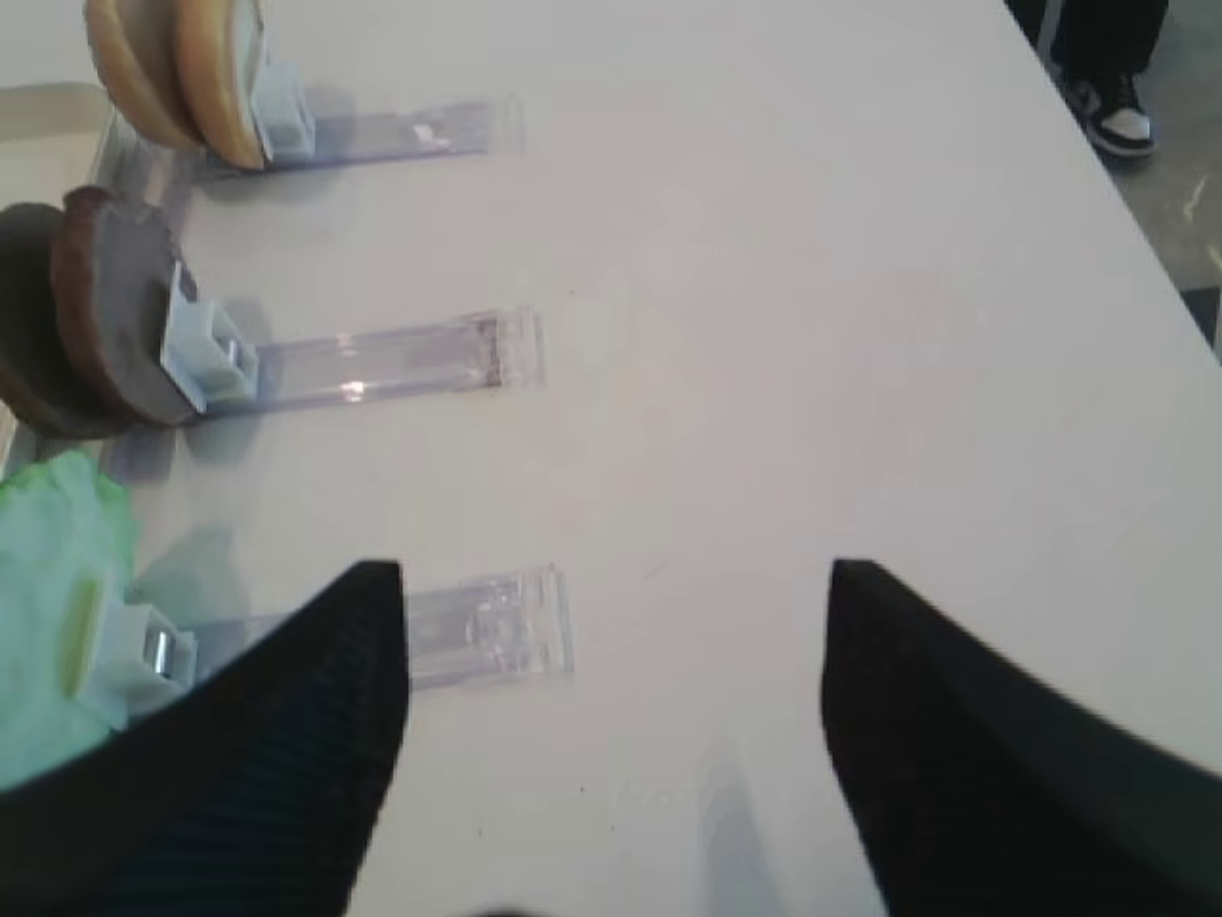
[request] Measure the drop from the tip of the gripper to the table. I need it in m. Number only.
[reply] 0.19
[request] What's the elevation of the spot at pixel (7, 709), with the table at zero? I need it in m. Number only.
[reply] 0.07
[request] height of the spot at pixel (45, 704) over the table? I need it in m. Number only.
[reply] 0.05
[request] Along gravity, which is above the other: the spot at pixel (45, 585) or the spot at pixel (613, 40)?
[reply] spot at pixel (45, 585)
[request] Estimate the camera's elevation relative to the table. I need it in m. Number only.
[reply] 0.31
